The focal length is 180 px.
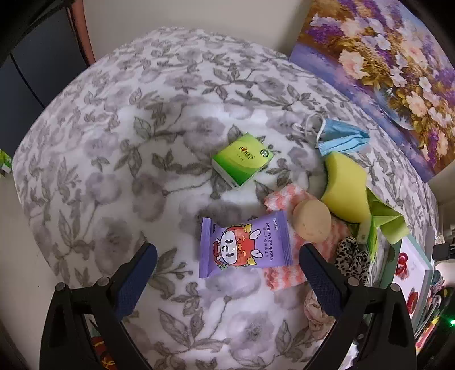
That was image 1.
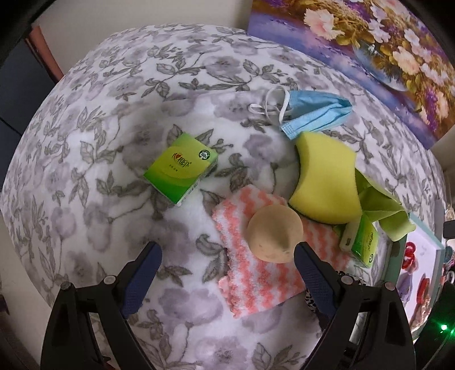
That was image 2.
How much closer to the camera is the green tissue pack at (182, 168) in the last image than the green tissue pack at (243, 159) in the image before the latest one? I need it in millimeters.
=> 41 millimeters
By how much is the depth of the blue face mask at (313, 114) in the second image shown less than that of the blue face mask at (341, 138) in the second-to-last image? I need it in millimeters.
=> 48 millimeters
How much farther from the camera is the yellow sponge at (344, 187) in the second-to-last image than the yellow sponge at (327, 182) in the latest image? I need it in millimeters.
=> 42 millimeters
